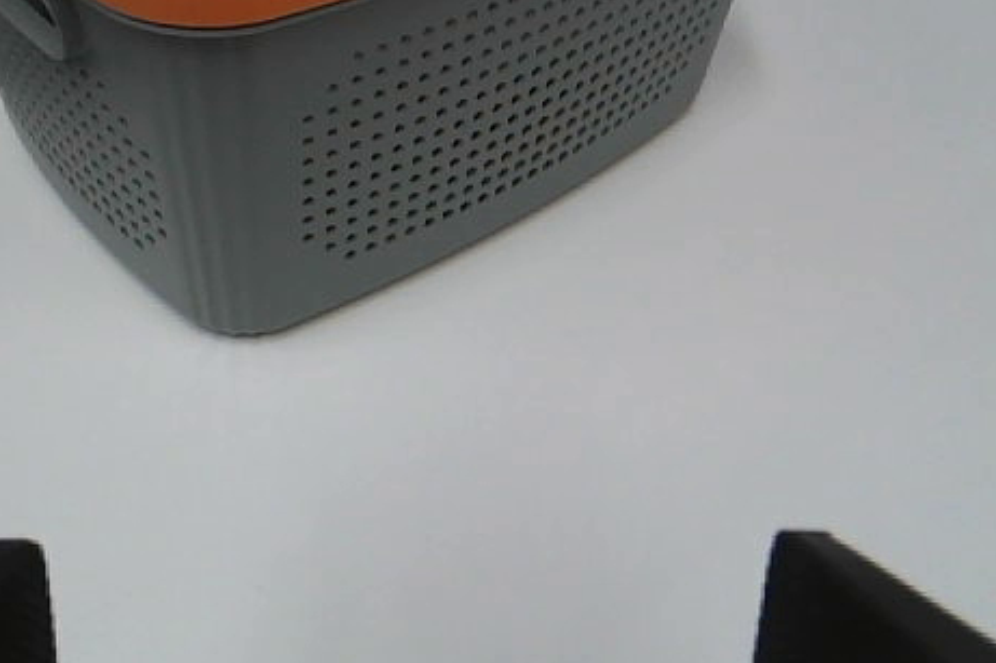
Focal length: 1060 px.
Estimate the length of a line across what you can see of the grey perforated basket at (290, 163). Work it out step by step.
True span ≈ 34.9 cm
Opposite edges: (6, 102), (695, 93)
Apparent span = √((695 − 6)² + (102 − 93)²) = 689 px
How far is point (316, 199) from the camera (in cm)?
42.0
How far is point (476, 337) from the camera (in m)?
0.48
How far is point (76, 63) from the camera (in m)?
0.40
